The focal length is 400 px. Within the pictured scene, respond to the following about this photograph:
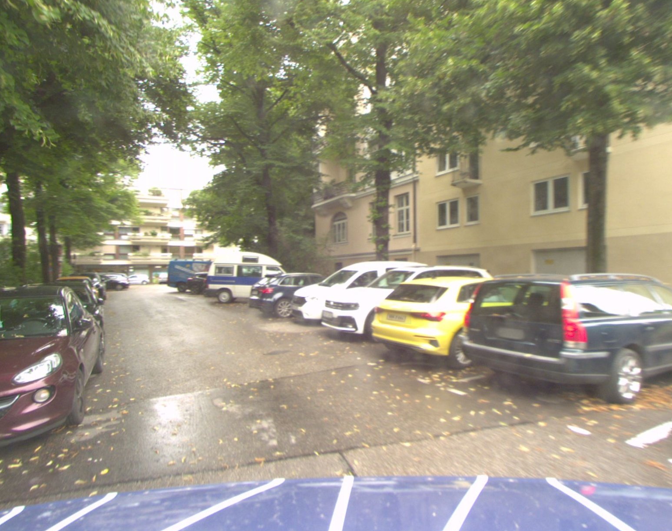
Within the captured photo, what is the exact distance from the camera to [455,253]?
19500 mm

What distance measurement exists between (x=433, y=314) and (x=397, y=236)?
1815cm

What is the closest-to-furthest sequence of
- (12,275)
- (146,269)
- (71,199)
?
1. (12,275)
2. (71,199)
3. (146,269)

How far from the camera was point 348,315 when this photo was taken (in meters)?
8.26

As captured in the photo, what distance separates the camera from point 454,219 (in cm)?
2247

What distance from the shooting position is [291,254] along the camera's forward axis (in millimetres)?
20137

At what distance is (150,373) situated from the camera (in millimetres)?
6873

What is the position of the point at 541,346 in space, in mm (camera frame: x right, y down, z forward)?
(2237, 871, 4165)

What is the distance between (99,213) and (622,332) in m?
31.9

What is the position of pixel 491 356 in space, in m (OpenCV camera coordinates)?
(1.92, 1.12, 4.74)

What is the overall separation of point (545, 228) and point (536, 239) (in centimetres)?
55

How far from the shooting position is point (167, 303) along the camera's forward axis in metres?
20.3

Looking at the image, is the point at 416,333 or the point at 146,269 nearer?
the point at 416,333

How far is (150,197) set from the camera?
184 ft

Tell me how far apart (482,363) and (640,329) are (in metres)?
1.78

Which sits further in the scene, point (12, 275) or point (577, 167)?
point (12, 275)

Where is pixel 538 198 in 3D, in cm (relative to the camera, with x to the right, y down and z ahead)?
(837, -272, 1604)

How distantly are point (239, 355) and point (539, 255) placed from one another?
13000 mm

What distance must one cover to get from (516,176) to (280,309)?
11422 millimetres

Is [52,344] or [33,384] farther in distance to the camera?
[52,344]

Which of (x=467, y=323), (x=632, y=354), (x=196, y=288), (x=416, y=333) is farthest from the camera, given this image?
(x=196, y=288)

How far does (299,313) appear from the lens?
1067 cm

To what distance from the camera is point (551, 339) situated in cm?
412
